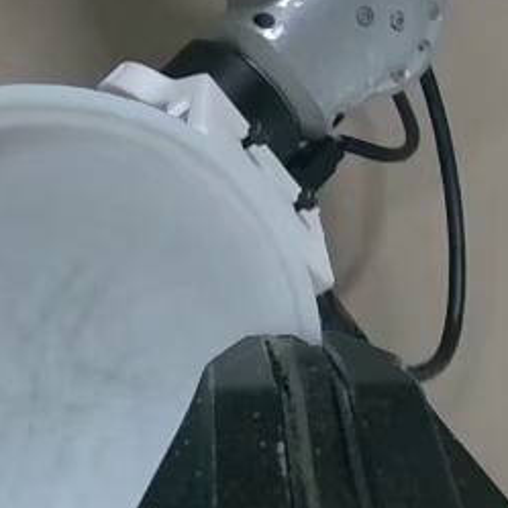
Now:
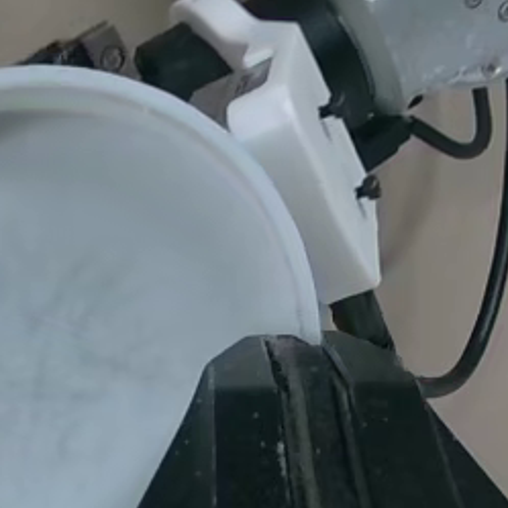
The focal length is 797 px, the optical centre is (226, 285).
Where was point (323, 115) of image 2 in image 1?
[246, 145]
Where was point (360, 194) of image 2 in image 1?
[298, 208]
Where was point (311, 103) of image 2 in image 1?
[232, 136]
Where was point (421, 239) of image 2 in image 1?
[382, 243]
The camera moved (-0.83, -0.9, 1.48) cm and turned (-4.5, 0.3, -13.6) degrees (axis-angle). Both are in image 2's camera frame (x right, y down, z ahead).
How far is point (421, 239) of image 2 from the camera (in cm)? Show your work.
Match in image 1: (382, 243)
Lens distortion: small
Corrected for the turn = (382, 243) rotated by (4.5, -0.3, 13.6) degrees = (391, 218)
Disparity in x = 391 - 421 = -30 px
Pixels from centre = 391 - 226 = 165 px
Depth = (focal length * move right - pixels from centre * move ahead) / disparity = (797 * (-0.83) - 165 * 1.48) / (-30) = (-661.51 - 244.2) / (-30) = -905.71 / (-30) = 30.2 cm
